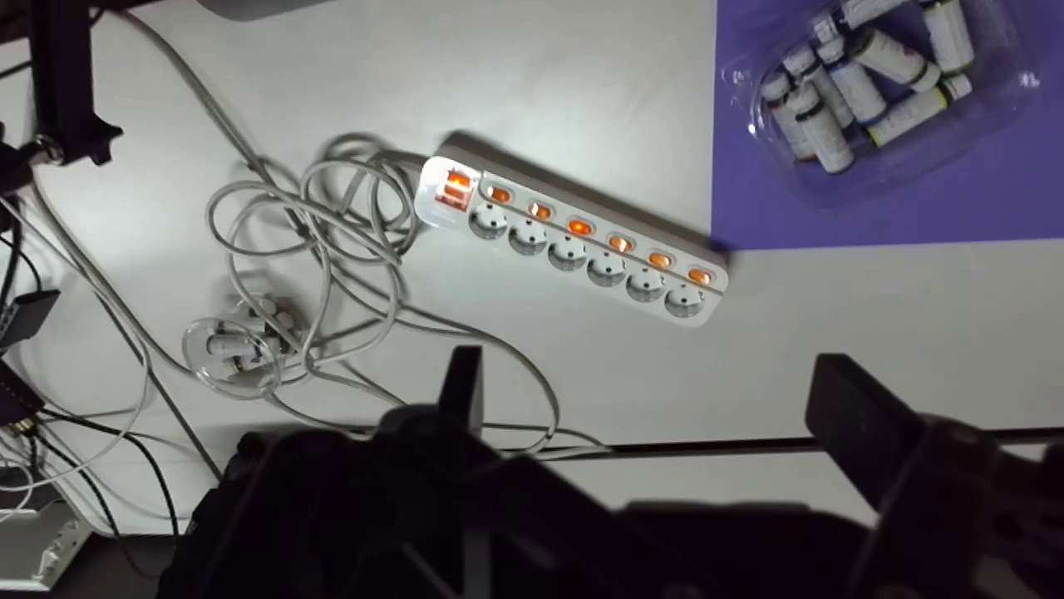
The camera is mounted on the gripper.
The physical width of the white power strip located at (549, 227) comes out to 8.4 cm.
